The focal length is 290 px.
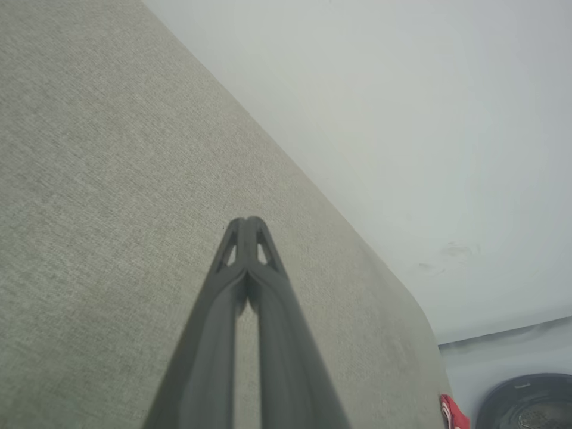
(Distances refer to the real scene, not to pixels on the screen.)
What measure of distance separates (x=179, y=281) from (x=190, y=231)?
4.1 centimetres

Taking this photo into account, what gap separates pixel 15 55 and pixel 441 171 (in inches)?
29.47

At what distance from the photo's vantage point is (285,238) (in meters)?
0.318

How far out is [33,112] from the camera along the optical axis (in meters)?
0.160

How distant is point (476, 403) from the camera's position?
1016 millimetres

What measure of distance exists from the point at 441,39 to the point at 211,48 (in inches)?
16.32

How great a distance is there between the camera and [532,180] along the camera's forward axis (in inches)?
27.37

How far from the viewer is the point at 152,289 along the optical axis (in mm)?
177

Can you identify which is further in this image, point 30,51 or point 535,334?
point 535,334

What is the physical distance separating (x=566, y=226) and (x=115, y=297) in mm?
1027

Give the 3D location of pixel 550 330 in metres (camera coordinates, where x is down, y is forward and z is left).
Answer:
(0.382, 0.999, -0.870)

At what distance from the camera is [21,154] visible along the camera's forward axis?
0.477ft

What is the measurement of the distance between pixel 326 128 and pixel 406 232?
0.387 meters

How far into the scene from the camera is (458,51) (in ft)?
1.720

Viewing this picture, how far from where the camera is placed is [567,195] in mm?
717

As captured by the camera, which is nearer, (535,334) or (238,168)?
(238,168)

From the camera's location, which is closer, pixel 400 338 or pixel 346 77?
pixel 400 338

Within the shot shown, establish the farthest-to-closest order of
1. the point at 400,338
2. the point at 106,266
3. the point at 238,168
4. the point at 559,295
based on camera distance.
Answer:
the point at 559,295 → the point at 400,338 → the point at 238,168 → the point at 106,266

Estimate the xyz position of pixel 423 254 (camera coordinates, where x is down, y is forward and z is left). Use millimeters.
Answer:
(115, 878, -396)

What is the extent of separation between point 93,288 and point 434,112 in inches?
25.65

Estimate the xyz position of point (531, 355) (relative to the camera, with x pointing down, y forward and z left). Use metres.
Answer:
(0.459, 0.987, -0.797)

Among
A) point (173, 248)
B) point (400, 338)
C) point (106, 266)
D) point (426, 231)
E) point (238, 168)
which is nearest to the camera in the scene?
point (106, 266)

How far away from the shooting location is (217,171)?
279mm
